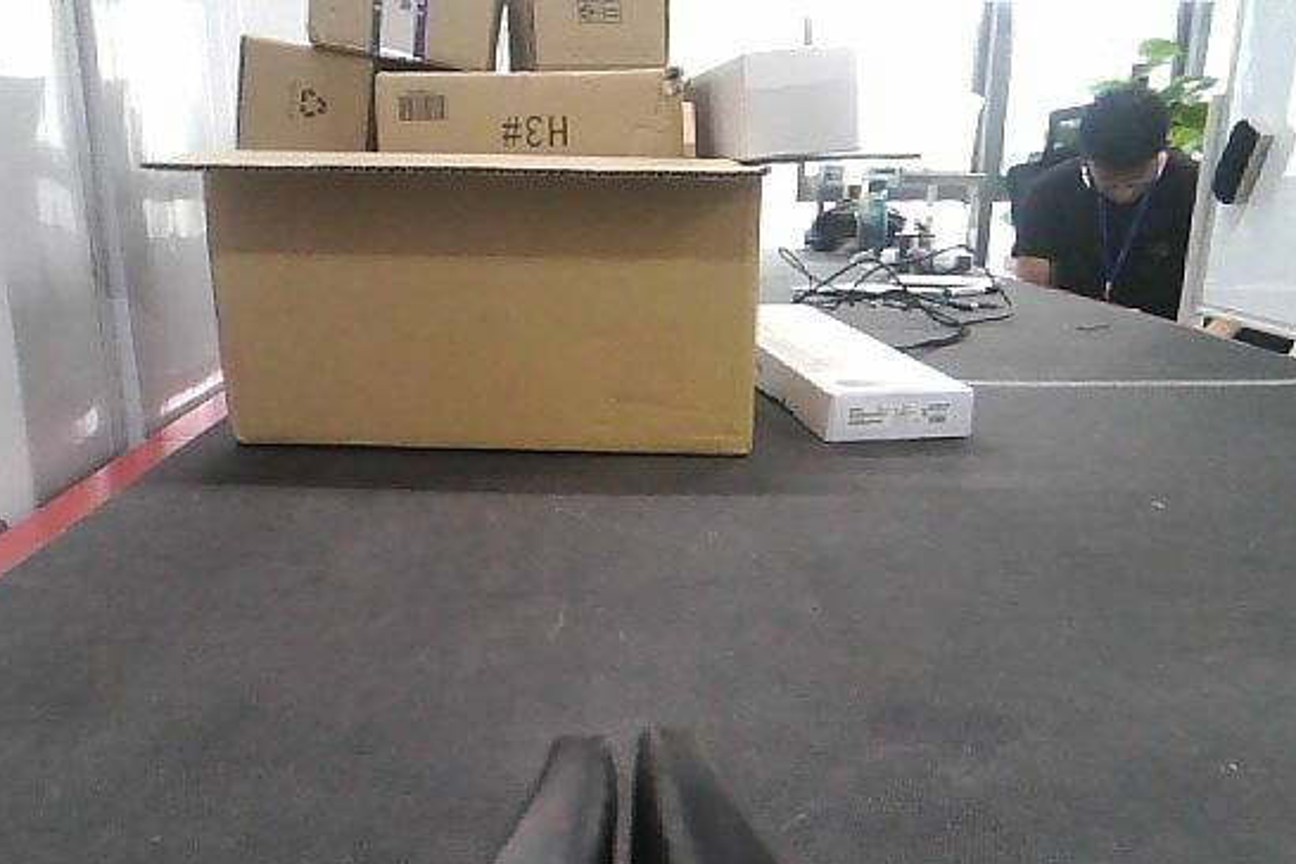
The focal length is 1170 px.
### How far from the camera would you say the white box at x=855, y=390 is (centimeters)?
104.8

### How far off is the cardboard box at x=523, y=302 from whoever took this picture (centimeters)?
95.2

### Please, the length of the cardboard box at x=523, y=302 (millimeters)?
436

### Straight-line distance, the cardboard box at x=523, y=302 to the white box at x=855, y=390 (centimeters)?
31.0

